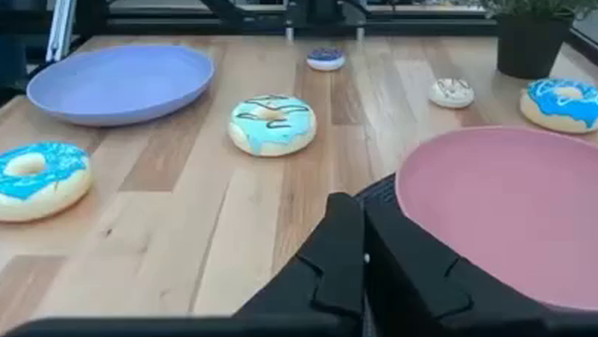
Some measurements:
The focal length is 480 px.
Please say distance from gripper finger tip until the blue-iced donut at (36, 179). In centimetres, please. Reply in plain English.
Distance from the fingertips to the blue-iced donut at (36, 179): 32.2 cm.
Please say distance from gripper finger tip until the pink plate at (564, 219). In centimetres, please. Tell me briefly.
Distance from the fingertips to the pink plate: 28.6 cm.
